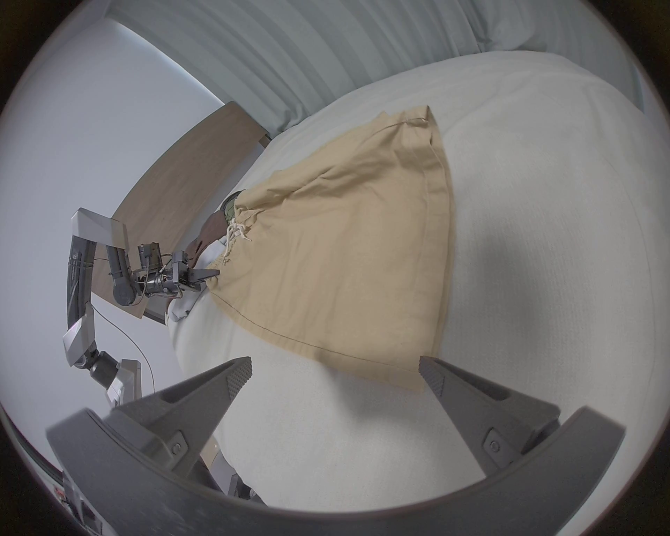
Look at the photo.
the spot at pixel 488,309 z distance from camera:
9cm
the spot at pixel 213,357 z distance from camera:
25cm
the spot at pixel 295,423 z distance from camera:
13cm
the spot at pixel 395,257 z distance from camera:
15cm
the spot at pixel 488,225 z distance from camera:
11cm
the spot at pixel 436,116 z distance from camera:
22cm
